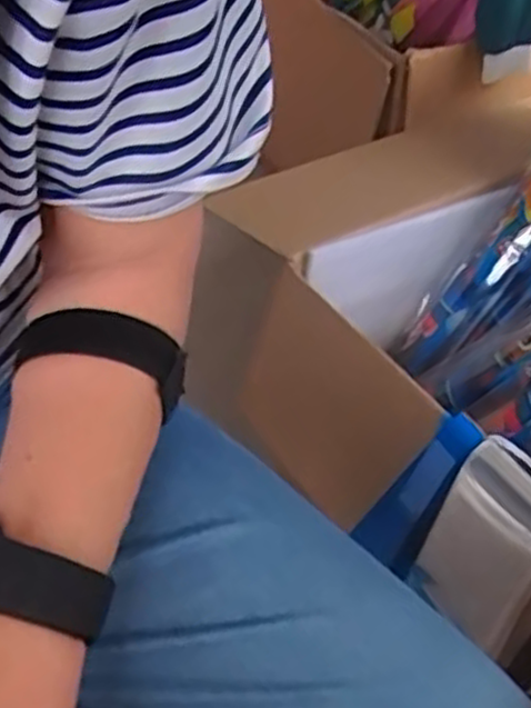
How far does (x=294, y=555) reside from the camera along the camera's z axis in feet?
1.235

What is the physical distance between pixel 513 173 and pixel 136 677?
72.5cm

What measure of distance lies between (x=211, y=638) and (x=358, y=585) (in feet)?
0.238

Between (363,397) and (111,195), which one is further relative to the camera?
(363,397)

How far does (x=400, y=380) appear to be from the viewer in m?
0.679

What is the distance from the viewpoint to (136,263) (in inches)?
12.91

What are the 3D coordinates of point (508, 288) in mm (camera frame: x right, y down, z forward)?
(275, -74, 876)

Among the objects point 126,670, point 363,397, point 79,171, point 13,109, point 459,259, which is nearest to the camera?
point 13,109

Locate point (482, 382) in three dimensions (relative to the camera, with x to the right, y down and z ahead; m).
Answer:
(0.231, 0.031, 0.828)

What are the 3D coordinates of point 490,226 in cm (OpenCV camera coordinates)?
(25.7, -14.6, 88.4)

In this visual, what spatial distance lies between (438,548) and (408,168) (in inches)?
22.22

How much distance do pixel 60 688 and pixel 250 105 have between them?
22.3 cm

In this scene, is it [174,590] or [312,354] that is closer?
[174,590]

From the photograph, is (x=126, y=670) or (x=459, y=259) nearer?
(x=126, y=670)

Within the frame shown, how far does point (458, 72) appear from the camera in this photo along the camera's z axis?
3.441 feet

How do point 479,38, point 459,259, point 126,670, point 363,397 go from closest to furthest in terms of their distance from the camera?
point 126,670 → point 363,397 → point 459,259 → point 479,38

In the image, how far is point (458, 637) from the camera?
38.3 cm

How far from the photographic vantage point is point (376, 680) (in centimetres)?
34.5

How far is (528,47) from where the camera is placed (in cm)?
101.9

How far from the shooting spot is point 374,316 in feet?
3.148

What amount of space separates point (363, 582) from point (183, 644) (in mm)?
88

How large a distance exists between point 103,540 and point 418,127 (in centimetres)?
88.4

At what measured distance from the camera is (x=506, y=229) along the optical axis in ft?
2.822
